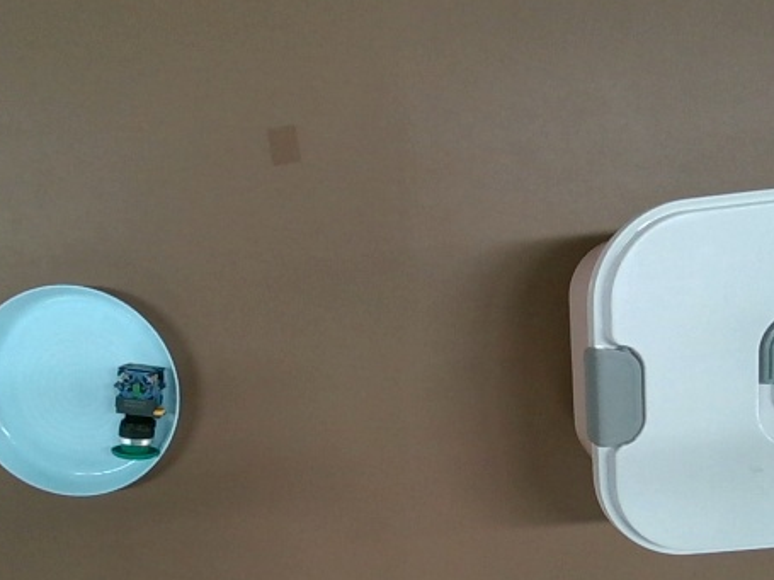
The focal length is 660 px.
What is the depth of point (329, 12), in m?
0.522
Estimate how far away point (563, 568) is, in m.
0.612
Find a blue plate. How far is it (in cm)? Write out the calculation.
Location: (46, 352)
Opposite edges: (0, 462), (144, 318)
Span in the image = sqrt((144 - 0)**2 + (462 - 318)**2) = 204 px
Real span ~ 18.1 cm
Distance from the camera = focal length * real span / span in the image = 660 * 18.1 / 204 = 58.6 cm
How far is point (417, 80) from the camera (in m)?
0.532
